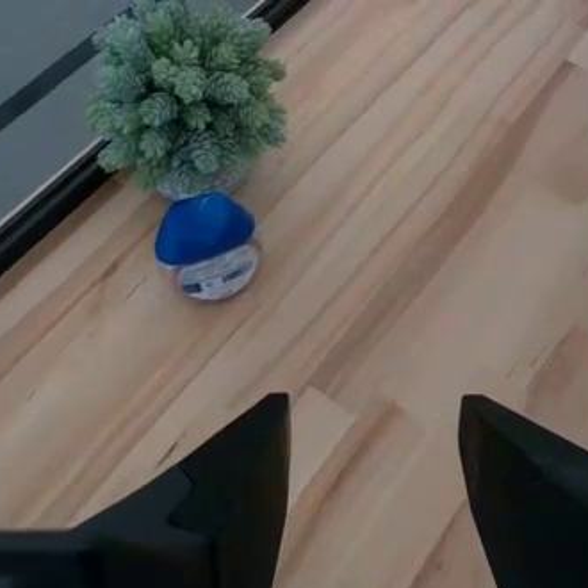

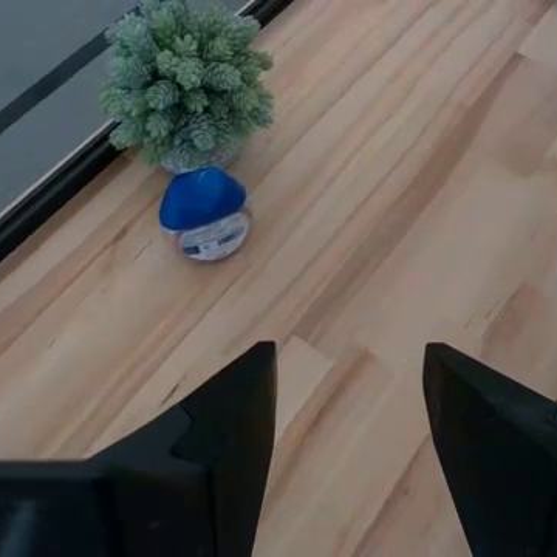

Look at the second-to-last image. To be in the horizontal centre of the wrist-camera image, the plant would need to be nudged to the right.
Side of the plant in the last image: left.
